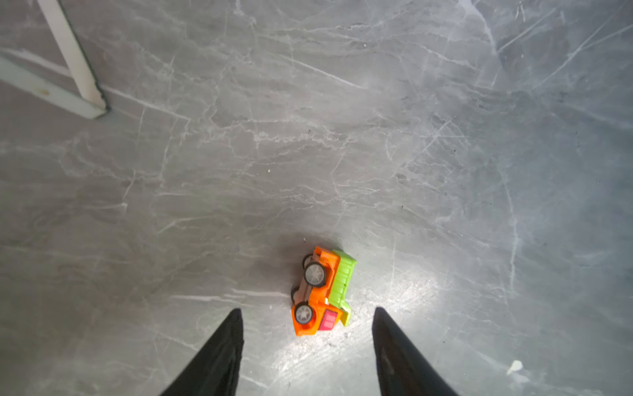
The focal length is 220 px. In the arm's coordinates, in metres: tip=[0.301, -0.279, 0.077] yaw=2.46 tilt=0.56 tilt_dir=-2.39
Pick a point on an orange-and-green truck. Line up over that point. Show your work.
Orange-and-green truck: at (322, 291)
Going straight down, the gripper lands at: (304, 291)
Gap right in the image ≈ 0.011 m
Gap up in the image ≈ 0.000 m
Image right, in the arm's axes = (cos(yaw), sin(yaw)) = (cos(2.46), sin(2.46)) = (-0.777, 0.630)
Image up, in the arm's axes = (-sin(yaw), cos(yaw)) = (-0.630, -0.777)
Move = gap right × image right + gap up × image up = 0.011 × (-0.777, 0.630) + 0.000 × (-0.630, -0.777) = (-0.009, 0.007) m
Target = tip + move = (0.301, -0.279) + (-0.009, 0.007) = (0.292, -0.272) m
Distance to move = √((-0.009)² + 0.007²) = 0.011 m
Lined up to begin with (within 0.02 m)? 0.011 < 0.02, so yes
